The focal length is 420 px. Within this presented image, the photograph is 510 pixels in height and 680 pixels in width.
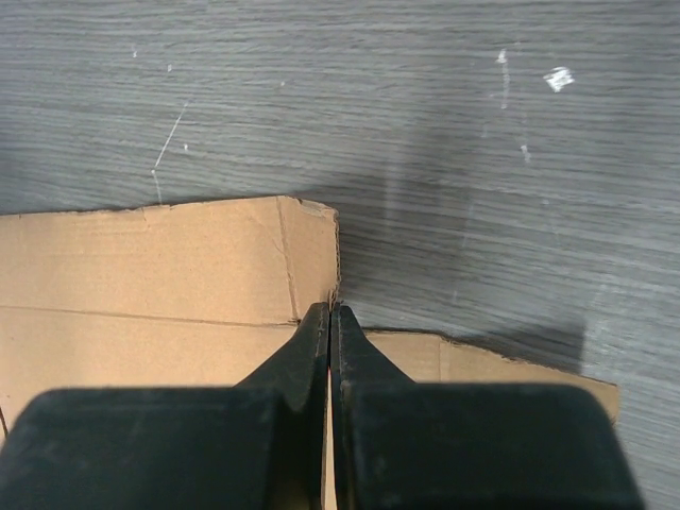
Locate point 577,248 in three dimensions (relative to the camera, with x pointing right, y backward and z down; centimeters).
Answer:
(8.3, -14.2, -0.4)

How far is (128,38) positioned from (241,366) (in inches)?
6.37

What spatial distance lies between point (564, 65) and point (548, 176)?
0.114 feet

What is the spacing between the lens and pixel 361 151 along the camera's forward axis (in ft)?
0.529

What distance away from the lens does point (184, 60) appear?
18.0cm

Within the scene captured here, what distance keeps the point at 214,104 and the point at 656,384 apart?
0.201 m

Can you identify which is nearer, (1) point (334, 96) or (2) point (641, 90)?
(2) point (641, 90)

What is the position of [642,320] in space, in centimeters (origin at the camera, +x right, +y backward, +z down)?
(10.5, -14.0, 2.1)

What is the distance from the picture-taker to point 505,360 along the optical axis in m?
0.159

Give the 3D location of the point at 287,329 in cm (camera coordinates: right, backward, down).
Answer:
(-2.2, -19.2, 3.2)

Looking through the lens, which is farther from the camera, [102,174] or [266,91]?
[102,174]

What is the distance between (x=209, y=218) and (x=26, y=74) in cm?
13.2

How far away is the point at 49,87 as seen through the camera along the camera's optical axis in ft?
0.697

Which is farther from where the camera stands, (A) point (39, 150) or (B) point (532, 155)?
(A) point (39, 150)

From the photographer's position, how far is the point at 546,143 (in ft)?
0.453

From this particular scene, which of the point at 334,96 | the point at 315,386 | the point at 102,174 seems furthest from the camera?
the point at 102,174

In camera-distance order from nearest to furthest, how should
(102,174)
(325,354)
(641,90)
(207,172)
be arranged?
(325,354) < (641,90) < (207,172) < (102,174)

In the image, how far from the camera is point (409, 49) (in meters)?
0.146

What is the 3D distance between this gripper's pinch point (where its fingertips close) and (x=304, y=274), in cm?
3.5

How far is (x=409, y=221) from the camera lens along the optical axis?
16.1 centimetres

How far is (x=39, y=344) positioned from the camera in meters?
0.259

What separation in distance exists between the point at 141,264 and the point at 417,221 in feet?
0.470

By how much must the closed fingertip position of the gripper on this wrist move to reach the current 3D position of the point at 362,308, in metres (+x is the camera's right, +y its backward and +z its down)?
(0.014, -0.028, 0.003)

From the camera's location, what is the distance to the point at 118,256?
22.0 cm

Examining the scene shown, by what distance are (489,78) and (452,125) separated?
0.019 meters

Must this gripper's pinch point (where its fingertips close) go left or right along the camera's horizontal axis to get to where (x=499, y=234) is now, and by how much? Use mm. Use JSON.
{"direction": "right", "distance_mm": 62}

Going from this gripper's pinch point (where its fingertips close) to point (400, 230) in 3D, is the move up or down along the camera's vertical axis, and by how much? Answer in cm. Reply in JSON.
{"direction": "up", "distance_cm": 2.9}
